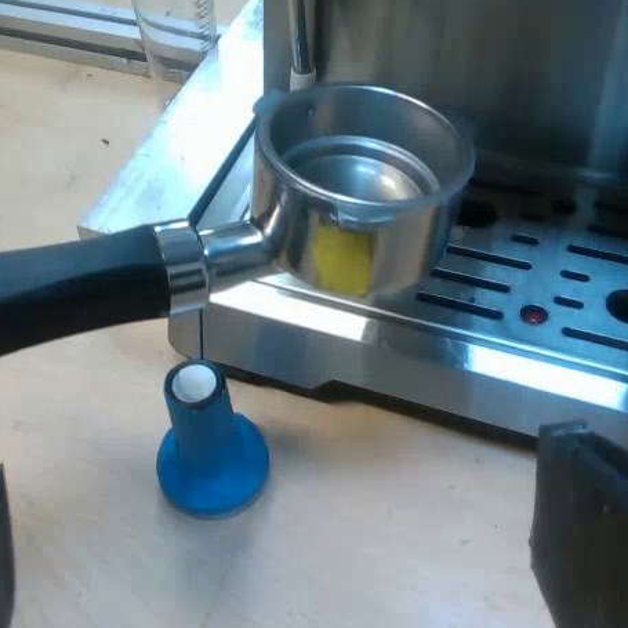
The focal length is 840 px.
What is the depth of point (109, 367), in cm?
42.6
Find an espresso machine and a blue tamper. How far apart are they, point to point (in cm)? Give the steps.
Espresso machine: at (573, 69), depth ≈ 37.0 cm
Blue tamper: at (210, 449), depth ≈ 34.6 cm
Difference across the image ≈ 22.5 cm
Depth difference = 37.0 - 34.6 = 2.4 cm
Straight-line distance = sqrt(difference across the image^2 + depth difference^2) = sqrt(22.5^2 + 2.4^2) = 22.6 cm
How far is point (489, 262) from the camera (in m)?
0.373
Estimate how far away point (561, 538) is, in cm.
9.9
